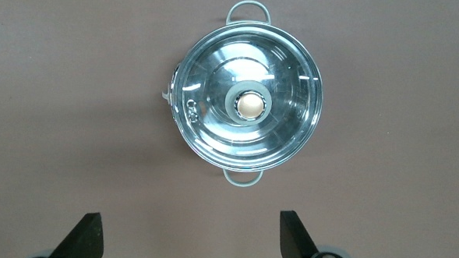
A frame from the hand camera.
- gripper advance needed to reach the lidded steel pot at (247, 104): 28 cm
- the lidded steel pot L/R of the gripper: right
- Cam-frame end effector up/down to face the lidded steel pot: up
